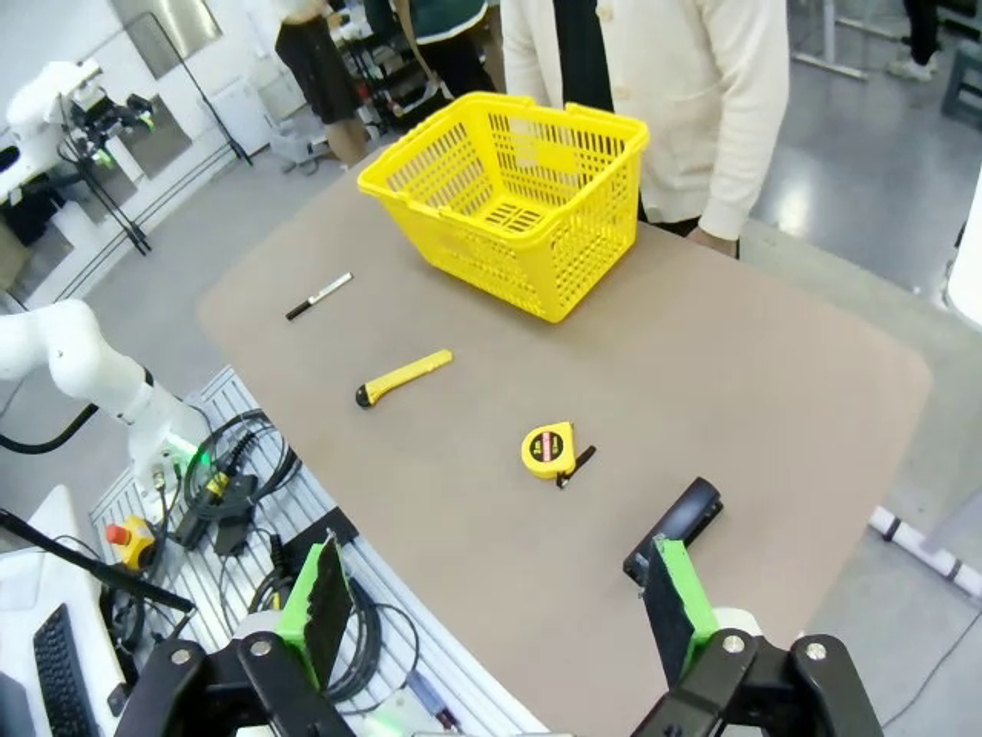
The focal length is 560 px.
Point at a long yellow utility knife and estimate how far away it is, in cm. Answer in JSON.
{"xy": [370, 392], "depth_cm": 74.7}
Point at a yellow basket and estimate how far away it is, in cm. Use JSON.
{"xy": [513, 192], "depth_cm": 90.5}
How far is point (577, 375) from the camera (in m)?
0.680
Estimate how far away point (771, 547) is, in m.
0.491
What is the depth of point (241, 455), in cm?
97.6
